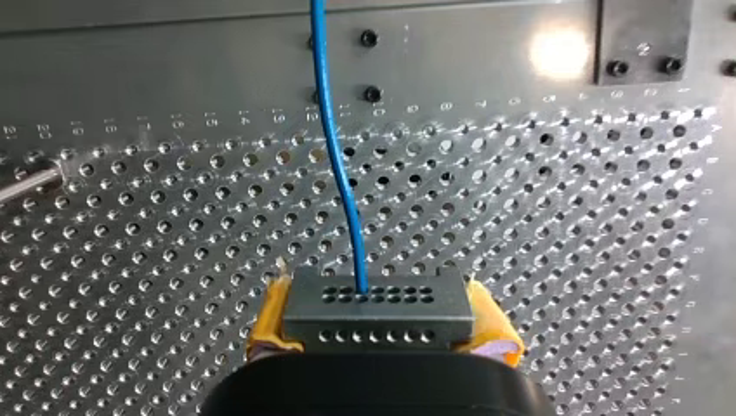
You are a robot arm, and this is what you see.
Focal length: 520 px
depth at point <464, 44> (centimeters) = 29.9
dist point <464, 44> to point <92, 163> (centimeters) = 23.3
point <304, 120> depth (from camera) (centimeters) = 31.2
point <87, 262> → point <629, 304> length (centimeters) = 36.1
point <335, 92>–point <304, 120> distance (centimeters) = 2.5
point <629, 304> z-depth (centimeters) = 35.8
